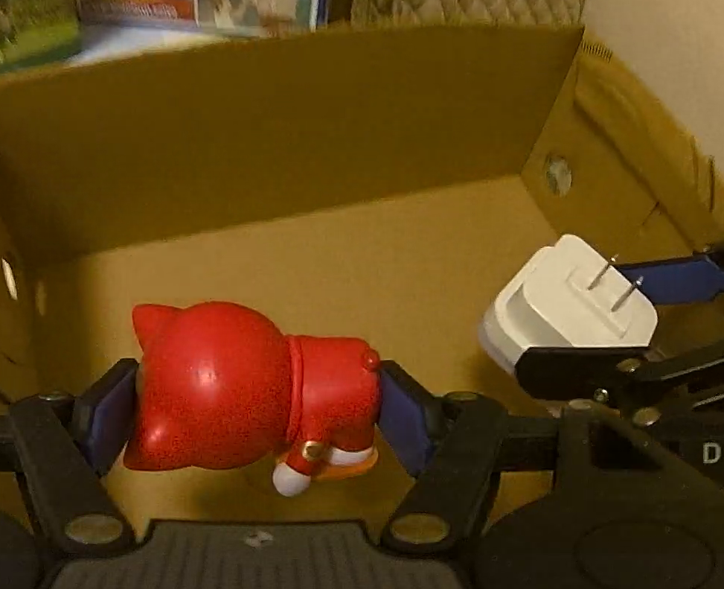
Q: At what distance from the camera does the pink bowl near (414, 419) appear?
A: I don't see the pink bowl anywhere in the frame.
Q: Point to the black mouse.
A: The camera can't see the black mouse from here.
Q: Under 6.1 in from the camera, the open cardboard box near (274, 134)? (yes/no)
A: No
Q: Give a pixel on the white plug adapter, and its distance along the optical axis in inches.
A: (572, 298), 7.6 in
